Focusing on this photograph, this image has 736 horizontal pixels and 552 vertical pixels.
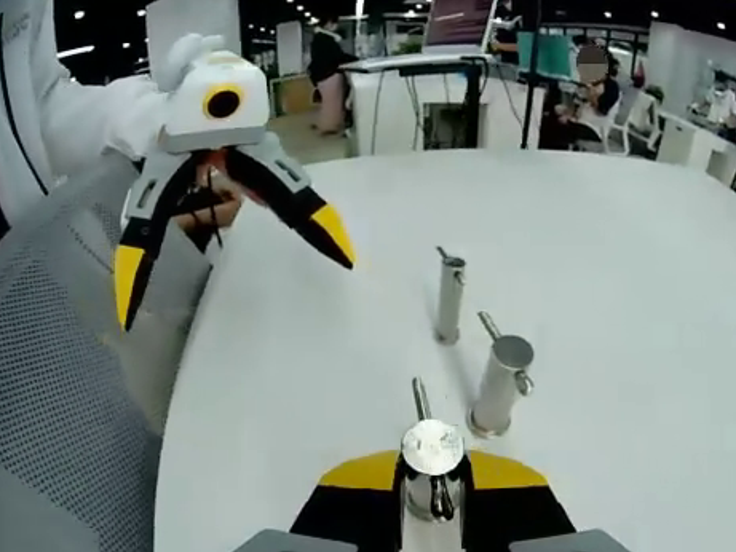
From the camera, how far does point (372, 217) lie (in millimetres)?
379

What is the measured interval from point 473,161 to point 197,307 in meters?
0.454

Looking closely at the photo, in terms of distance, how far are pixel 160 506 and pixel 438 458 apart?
6.84 inches

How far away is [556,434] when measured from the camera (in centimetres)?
15.8

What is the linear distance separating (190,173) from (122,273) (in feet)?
0.320

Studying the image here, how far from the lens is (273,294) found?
0.287m

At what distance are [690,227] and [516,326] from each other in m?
0.404

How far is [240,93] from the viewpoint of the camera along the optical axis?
7.59 inches

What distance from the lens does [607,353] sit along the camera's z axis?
19.7cm

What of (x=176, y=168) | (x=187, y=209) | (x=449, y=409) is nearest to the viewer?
(x=449, y=409)

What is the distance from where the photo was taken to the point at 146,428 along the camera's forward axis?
19.7cm

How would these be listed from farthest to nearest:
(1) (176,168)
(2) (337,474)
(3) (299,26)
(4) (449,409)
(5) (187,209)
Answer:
(3) (299,26), (5) (187,209), (1) (176,168), (4) (449,409), (2) (337,474)

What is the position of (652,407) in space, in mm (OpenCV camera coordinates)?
(186, 85, 154)

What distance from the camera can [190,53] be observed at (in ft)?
0.573

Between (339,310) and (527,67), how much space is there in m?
1.917

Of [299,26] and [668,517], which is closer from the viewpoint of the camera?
[668,517]

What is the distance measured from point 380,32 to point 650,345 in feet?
17.526

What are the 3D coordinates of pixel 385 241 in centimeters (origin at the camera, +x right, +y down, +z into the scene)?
(1.7, -3.4, 33.7)

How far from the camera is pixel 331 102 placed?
3251mm

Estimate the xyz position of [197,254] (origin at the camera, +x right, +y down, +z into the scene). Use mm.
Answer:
(-181, -26, 328)

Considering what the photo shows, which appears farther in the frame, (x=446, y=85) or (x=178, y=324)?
(x=446, y=85)

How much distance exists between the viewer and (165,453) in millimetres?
171

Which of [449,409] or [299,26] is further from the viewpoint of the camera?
[299,26]
